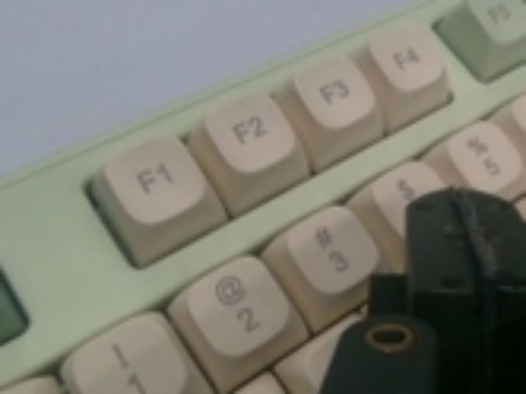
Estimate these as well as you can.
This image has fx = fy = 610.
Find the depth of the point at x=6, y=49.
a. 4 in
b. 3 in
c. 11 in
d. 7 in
d.
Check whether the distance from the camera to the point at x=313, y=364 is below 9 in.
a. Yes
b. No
a.
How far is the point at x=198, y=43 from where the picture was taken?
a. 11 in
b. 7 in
b.
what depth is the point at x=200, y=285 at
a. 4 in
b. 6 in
a.
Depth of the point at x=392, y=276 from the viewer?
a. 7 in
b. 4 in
b.
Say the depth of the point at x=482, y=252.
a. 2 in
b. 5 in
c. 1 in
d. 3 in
d.
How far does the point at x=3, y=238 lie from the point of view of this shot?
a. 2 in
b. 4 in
b.
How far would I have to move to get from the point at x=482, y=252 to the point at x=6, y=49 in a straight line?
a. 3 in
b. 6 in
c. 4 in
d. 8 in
b.
